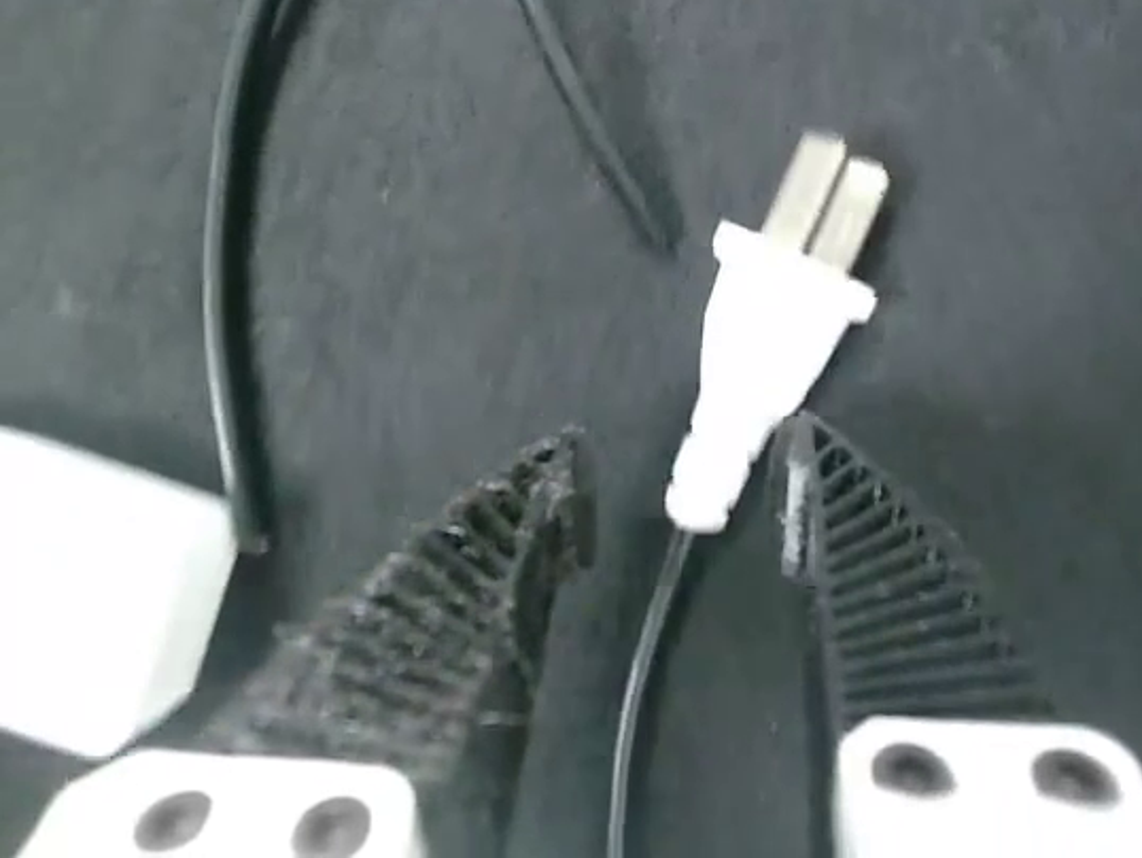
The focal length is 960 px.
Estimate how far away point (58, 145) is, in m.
0.142
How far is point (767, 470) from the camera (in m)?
0.141
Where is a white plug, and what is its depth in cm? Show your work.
Position in the image: (786, 300)
Edges: (702, 323), (836, 347)
Apparent size = sqrt((836 - 702)**2 + (347 - 323)**2) = 136 px
Actual size ~ 1.9 cm
Depth = focal length * actual size / apparent size = 960 * 1.9 / 136 = 13.4 cm
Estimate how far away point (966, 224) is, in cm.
14.1
